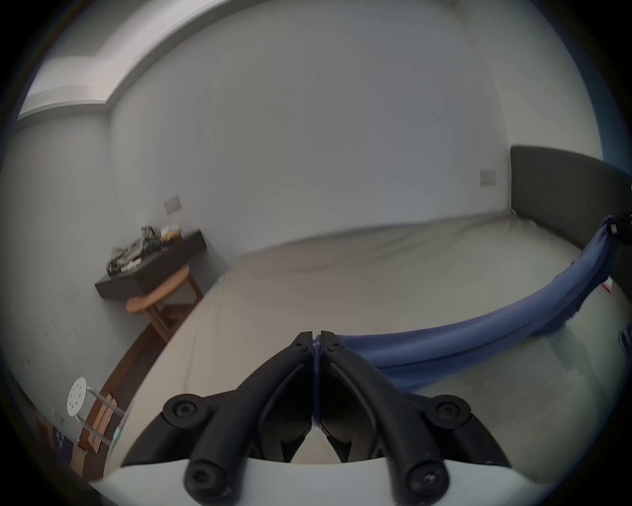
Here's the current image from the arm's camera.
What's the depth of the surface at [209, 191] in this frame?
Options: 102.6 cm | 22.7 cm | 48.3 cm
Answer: 102.6 cm
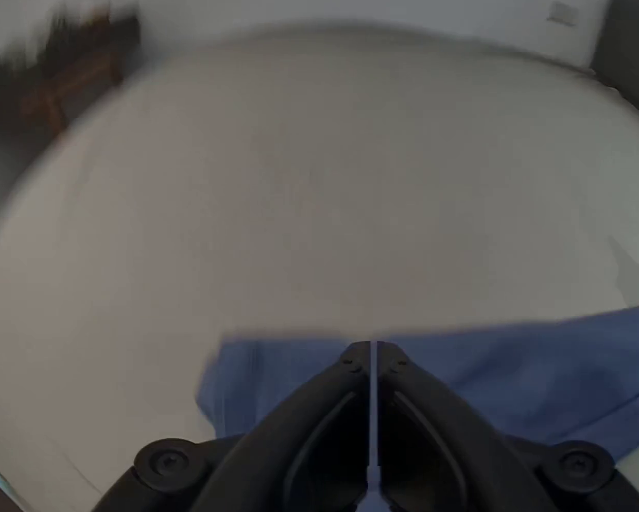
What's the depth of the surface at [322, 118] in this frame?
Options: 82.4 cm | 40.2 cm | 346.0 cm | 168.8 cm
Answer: 40.2 cm
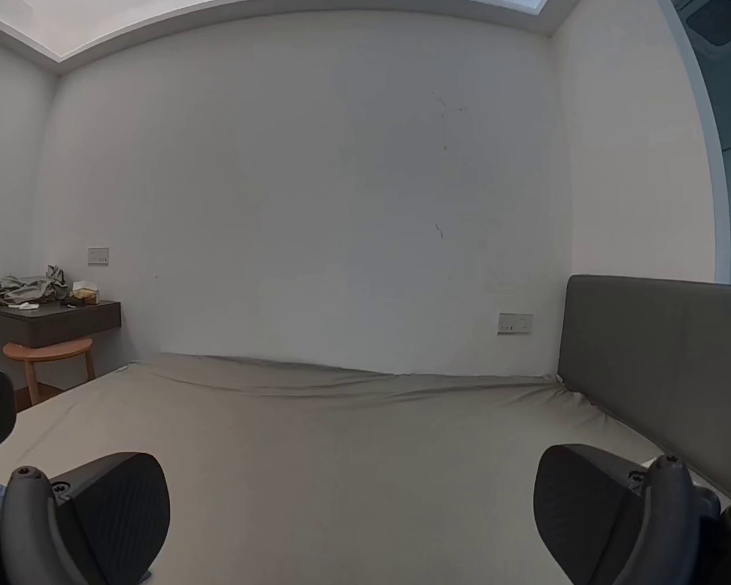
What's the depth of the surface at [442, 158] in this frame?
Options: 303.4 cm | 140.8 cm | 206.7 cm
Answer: 140.8 cm
